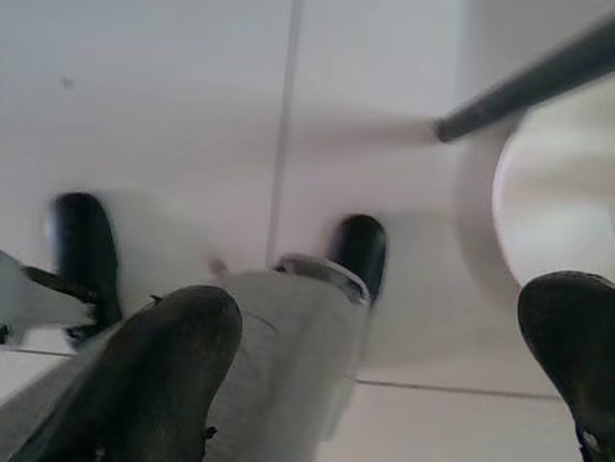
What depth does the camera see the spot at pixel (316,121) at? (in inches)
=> 24.9 inches.
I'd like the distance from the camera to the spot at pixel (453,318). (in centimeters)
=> 63.8 centimeters.
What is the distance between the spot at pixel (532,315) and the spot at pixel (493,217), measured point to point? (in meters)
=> 0.547 meters.
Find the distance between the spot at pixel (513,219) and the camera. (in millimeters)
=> 602 millimeters.
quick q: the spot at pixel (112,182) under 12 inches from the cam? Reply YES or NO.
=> NO.
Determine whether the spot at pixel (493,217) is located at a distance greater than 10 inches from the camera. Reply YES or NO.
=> YES.
